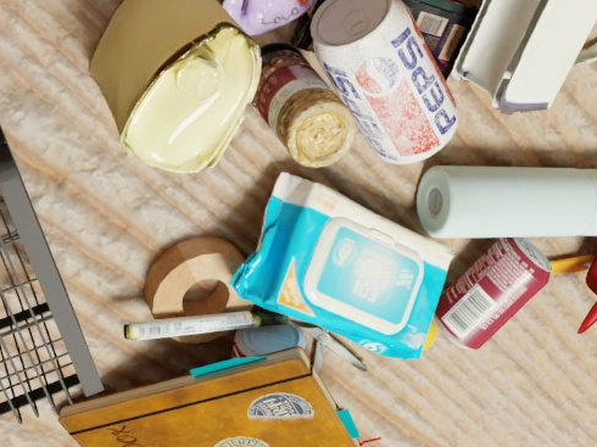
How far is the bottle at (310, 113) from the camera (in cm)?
85.4
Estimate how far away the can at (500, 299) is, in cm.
108.0
